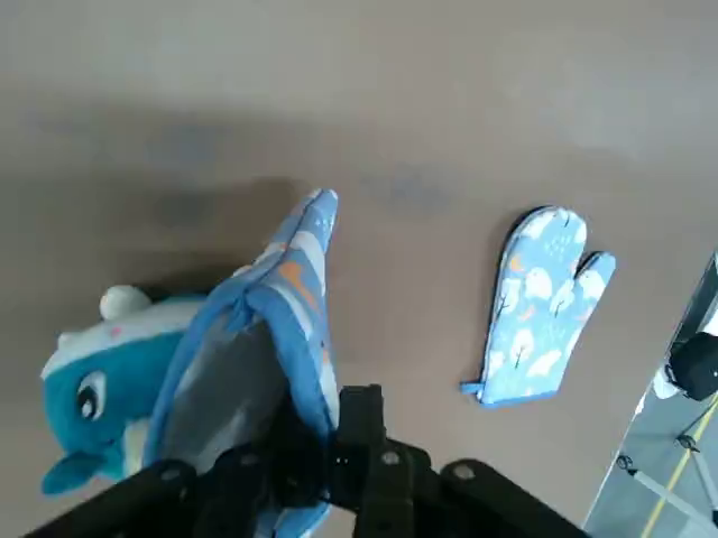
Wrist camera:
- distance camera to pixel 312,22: 33.7 centimetres
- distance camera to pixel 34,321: 35.5 centimetres
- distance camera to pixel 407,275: 45.9 centimetres
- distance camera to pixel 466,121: 41.2 centimetres
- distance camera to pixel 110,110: 31.6 centimetres
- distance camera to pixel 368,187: 40.6 centimetres
